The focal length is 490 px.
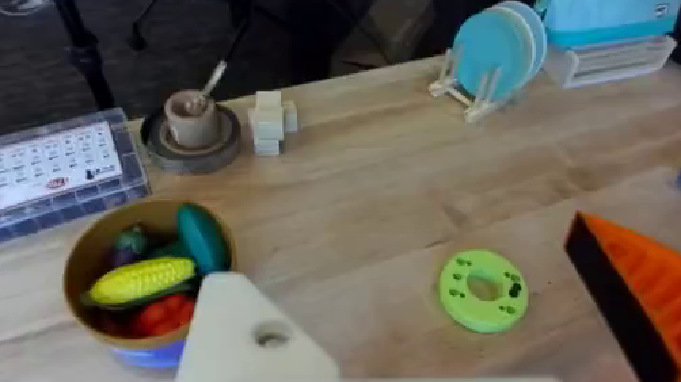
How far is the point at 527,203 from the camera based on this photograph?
1.990 ft

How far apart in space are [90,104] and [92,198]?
1.75 m

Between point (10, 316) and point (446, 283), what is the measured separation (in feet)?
1.44

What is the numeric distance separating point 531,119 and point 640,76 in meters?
0.23

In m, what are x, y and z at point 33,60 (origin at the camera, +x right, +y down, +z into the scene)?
(-1.399, -0.595, 2.276)

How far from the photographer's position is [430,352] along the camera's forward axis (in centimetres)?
47.7

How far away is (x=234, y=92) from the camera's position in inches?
80.76

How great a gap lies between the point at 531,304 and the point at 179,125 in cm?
44.8

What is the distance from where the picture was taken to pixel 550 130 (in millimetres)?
697

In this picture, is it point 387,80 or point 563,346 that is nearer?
point 563,346

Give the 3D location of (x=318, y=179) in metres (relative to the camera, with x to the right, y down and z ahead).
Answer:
(-0.028, -0.014, 0.620)

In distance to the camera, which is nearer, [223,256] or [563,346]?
[223,256]

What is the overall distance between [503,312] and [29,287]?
0.48m

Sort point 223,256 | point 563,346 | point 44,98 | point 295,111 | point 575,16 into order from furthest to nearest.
point 44,98, point 575,16, point 295,111, point 563,346, point 223,256

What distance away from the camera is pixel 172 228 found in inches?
19.00

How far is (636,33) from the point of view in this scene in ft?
2.45

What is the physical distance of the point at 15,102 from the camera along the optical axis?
6.839ft

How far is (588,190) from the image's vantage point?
2.054ft

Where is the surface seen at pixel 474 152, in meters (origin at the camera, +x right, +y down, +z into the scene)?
(0.179, -0.051, 0.662)

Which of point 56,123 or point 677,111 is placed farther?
point 677,111

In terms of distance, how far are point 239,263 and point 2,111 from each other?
2.02 metres

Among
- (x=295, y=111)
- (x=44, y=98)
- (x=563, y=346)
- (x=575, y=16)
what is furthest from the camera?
(x=44, y=98)

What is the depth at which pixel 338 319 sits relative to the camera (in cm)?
49.6
